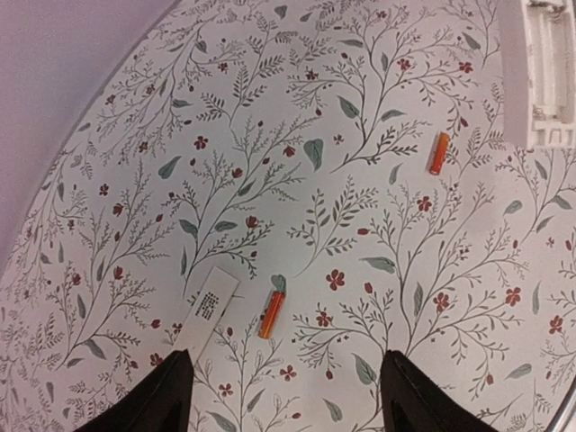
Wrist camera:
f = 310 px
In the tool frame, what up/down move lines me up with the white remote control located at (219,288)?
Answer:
9.1 cm down.
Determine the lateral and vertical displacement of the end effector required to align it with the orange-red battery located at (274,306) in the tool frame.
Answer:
1.0 cm to the left, then 9.4 cm down.
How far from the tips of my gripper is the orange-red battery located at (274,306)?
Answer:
Roughly 16.5 cm.
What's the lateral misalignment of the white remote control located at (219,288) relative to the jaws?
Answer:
6.1 cm to the left.
